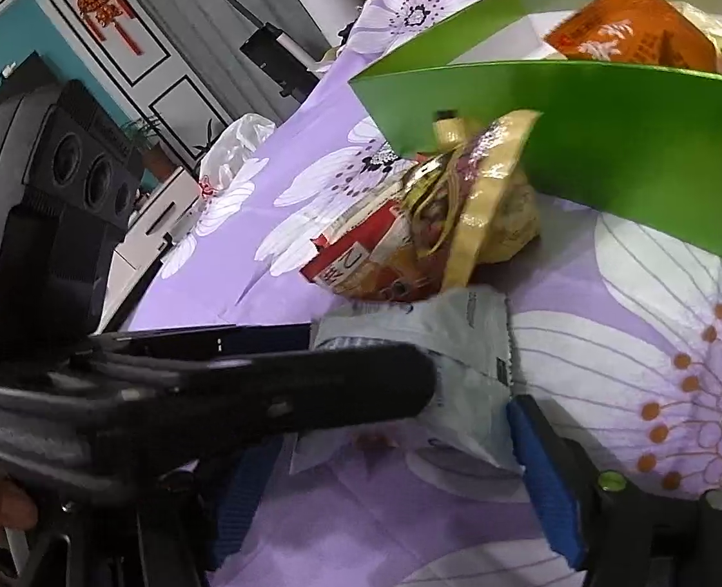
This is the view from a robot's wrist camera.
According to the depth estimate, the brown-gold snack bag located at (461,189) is 12.7 centimetres from the camera.
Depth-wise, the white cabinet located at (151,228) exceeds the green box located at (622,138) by 179.9 centimetres.
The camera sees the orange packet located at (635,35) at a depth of 8.7 centimetres.
